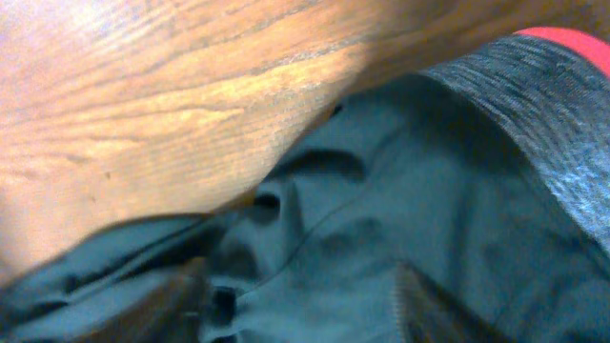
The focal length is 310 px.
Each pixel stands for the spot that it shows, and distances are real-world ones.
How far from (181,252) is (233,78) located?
0.509 feet

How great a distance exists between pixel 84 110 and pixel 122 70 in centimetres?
6.4

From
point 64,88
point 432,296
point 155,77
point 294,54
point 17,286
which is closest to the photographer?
point 432,296

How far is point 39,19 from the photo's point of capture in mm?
273

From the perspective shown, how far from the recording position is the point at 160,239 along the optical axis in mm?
276

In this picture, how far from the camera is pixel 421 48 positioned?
169 mm

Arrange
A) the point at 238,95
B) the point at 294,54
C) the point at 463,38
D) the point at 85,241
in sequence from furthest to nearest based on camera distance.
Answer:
the point at 85,241 → the point at 238,95 → the point at 294,54 → the point at 463,38

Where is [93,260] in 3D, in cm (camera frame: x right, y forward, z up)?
(-21.7, 31.9, -9.4)

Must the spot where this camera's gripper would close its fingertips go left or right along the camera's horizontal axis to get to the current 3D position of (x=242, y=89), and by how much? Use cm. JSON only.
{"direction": "left", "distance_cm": 4.1}

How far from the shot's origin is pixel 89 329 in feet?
1.072

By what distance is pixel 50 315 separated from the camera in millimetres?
346

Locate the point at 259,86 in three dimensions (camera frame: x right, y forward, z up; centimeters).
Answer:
(-2.9, 21.0, 5.7)

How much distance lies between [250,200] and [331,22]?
13.5cm

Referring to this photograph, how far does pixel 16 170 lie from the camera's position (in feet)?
1.119

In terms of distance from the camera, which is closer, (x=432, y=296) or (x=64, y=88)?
(x=432, y=296)

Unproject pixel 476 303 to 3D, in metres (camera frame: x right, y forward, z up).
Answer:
(0.103, 0.181, -0.079)

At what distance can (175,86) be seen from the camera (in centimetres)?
23.5

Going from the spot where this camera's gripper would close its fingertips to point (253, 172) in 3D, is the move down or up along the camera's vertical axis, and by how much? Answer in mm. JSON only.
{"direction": "up", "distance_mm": 33}

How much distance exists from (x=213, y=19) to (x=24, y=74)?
0.745ft

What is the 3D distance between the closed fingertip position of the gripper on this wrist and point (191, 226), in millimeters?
190

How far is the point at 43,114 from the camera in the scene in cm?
30.2

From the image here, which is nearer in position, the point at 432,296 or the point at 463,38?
the point at 432,296

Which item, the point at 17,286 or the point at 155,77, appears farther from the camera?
the point at 17,286

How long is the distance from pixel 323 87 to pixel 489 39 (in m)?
0.092

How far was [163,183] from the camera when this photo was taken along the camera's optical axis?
0.864 feet

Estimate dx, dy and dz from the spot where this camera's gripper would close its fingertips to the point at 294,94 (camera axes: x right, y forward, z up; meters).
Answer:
(-0.005, 0.107, 0.084)

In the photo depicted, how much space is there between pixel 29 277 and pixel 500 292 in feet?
1.654
